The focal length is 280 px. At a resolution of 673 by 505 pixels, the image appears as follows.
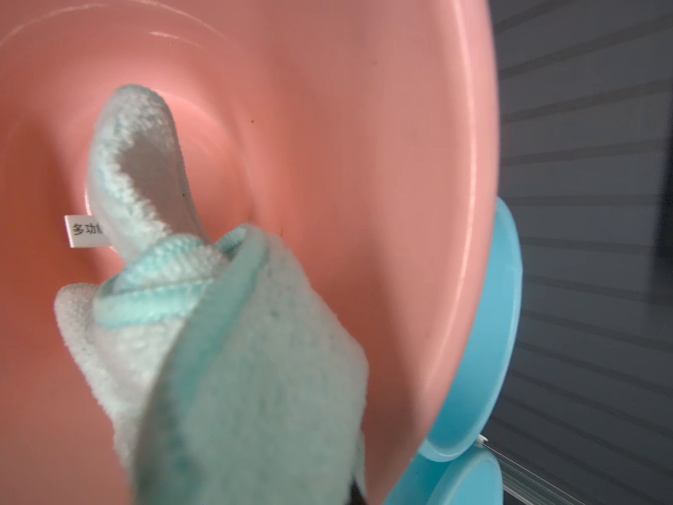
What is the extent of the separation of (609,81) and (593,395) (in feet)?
1.32

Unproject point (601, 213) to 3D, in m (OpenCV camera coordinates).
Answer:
(0.342, -0.048, 0.411)

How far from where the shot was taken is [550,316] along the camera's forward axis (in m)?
0.48

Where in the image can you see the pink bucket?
(350,131)

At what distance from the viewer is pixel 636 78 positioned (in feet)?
1.19

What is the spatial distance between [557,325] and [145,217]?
0.57 metres

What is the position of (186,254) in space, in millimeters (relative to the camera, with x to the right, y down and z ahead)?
(-33, 0, 58)

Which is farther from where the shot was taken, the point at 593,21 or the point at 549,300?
the point at 549,300

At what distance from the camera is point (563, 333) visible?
47.5 cm

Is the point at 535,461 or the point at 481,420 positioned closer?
the point at 481,420

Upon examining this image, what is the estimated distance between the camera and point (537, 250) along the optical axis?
1.545ft

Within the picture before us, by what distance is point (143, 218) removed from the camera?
6.1 centimetres

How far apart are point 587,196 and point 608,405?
0.935 ft

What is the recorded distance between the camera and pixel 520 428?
0.56 m

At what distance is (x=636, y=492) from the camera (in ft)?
1.53

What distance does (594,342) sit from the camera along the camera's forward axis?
0.45 meters

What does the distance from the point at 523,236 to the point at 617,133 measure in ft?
0.51

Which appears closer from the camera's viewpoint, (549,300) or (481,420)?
(481,420)
